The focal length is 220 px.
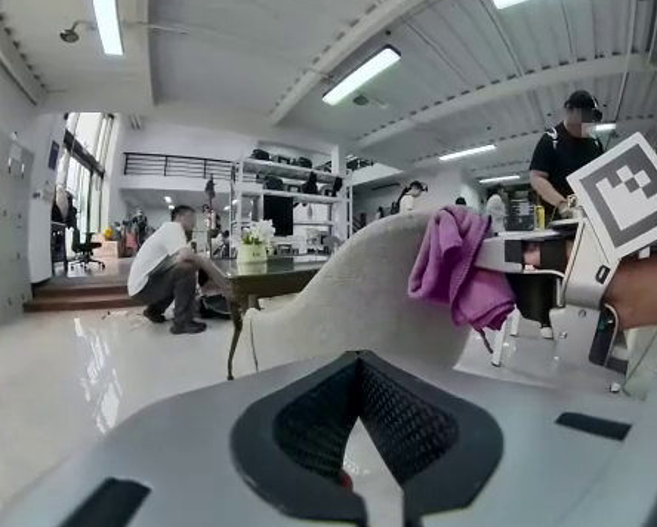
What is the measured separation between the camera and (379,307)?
0.825 ft

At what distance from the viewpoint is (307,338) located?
28.4 cm

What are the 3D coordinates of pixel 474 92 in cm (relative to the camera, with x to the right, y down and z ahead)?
(206.6, -246.5, 228.3)

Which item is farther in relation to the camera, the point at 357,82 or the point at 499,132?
the point at 499,132

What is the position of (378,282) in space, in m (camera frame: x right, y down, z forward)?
(0.054, 0.021, 0.243)

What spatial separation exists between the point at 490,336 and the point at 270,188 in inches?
129.22

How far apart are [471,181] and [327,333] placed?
636.2 cm

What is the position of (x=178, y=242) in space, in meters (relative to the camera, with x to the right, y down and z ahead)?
(-1.228, -0.153, 1.680)

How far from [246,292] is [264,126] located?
156.05 inches

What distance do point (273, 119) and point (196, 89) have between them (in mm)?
1312

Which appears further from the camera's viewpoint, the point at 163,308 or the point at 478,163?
the point at 478,163

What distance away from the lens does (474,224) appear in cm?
18.2

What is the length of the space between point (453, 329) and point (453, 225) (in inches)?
6.70

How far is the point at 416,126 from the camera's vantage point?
11.164 ft

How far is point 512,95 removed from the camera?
1959 mm

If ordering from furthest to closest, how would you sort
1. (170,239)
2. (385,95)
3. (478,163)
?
(478,163)
(385,95)
(170,239)

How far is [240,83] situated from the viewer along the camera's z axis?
2.504 metres

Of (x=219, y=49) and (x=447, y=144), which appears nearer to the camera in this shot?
(x=219, y=49)

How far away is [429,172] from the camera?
5190mm

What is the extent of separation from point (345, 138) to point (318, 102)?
4.369 ft

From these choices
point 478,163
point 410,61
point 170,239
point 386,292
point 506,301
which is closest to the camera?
point 506,301

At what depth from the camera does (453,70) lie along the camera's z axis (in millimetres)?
1972

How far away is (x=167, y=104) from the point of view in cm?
262.7
